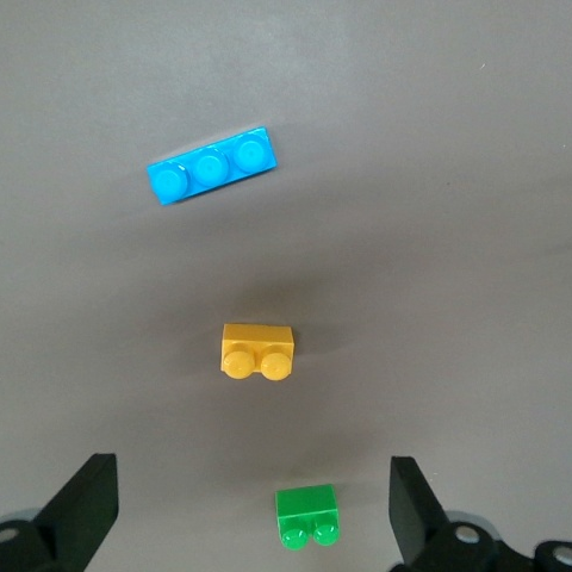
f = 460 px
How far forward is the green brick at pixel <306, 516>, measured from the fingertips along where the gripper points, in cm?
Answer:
Around 28.4 cm forward.
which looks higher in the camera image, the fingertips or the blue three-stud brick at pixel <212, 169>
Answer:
The blue three-stud brick at pixel <212, 169> is higher in the camera image.
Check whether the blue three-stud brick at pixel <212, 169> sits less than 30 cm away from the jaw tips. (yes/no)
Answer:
Yes.
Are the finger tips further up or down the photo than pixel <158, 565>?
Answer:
In the photo, the finger tips appear further up.
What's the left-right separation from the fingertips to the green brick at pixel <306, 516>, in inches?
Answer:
Roughly 1.3 in to the right for the green brick at pixel <306, 516>.
